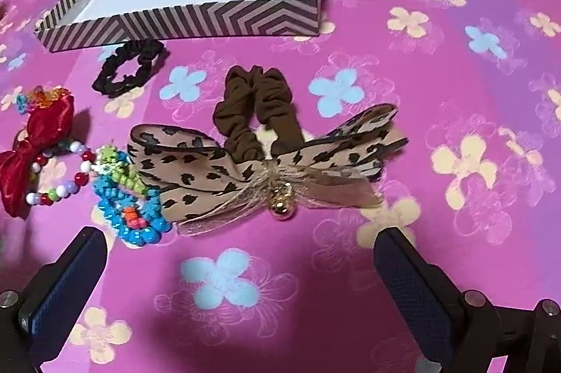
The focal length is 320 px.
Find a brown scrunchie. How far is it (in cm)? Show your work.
Pixel: (257, 89)
Endpoints: (213, 122), (291, 101)
Span in pixels = √((291 - 213)² + (122 - 101)²) = 81 px
True span ≈ 4.8 cm
Depth = focal length · true span / span in pixels = 320 · 4.8 / 81 = 19.0 cm
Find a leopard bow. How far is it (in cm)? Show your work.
Pixel: (208, 191)
Endpoints: (144, 181), (382, 161)
Span in pixels = √((382 - 144)² + (181 - 161)²) = 239 px
True span ≈ 12.7 cm
Depth = focal length · true span / span in pixels = 320 · 12.7 / 239 = 17.0 cm
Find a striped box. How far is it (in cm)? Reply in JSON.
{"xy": [288, 15], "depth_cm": 22.5}
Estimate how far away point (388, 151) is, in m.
0.156
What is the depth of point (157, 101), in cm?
24.0
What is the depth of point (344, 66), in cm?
21.3
